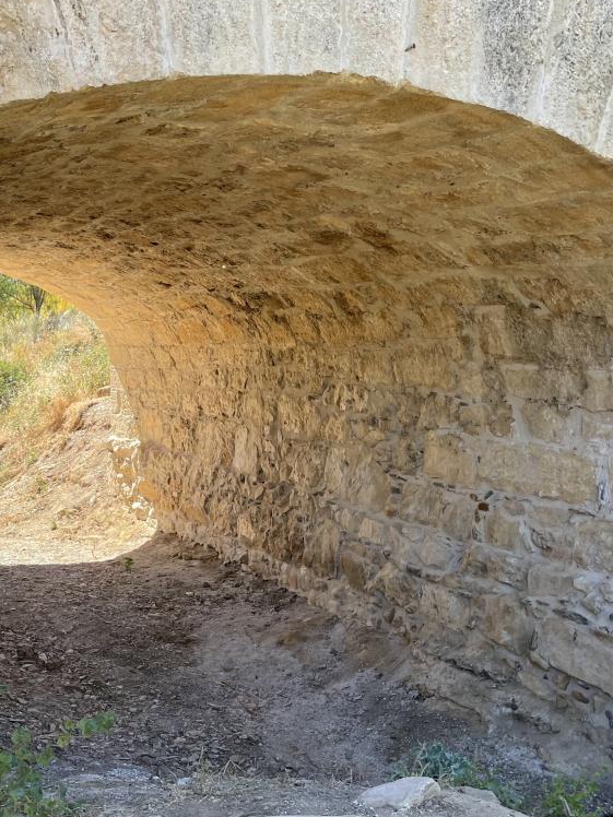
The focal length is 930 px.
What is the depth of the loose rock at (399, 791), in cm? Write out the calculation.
Edge pixels: (360, 807), (438, 783)
Actual size ≈ 23.1 cm
Size in the image = √((438 - 360)² + (807 - 783)²) = 82 px
Depth = focal length · actual size / size in the image = 930 · 23.1 / 82 = 262.0 cm
